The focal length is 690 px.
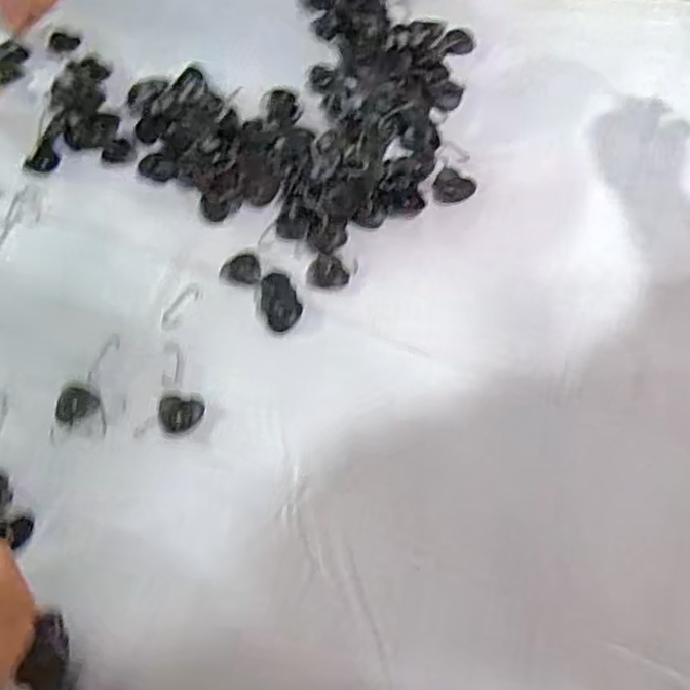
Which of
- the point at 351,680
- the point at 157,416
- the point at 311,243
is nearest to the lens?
the point at 351,680

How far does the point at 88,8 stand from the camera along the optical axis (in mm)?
736

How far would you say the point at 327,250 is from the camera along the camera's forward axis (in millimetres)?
611

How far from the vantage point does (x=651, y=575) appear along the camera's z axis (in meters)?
0.493

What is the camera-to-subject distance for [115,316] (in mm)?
604

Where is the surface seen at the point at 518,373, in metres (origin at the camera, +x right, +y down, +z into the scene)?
(0.143, 0.023, 0.571)

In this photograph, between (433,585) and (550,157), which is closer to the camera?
(433,585)

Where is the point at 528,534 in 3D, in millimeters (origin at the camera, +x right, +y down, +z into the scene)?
(138, 142, 518)

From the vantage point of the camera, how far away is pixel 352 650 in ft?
1.585

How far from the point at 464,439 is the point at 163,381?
25.1 cm

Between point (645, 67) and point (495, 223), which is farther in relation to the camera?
point (645, 67)

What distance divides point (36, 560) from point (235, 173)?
369mm

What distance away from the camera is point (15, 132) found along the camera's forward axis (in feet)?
2.275

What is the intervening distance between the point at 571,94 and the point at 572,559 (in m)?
0.433

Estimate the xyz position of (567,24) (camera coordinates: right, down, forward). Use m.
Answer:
(0.227, -0.328, 0.706)

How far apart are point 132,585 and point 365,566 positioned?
0.169 m

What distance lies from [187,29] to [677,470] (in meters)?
0.647

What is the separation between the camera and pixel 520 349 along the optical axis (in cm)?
57.8

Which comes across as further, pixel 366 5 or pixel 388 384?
pixel 366 5

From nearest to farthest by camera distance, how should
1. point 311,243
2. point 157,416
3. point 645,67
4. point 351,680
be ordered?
point 351,680, point 157,416, point 311,243, point 645,67

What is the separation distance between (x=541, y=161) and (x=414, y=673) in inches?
17.74

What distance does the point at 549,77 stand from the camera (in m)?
0.678

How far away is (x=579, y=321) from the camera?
587 mm
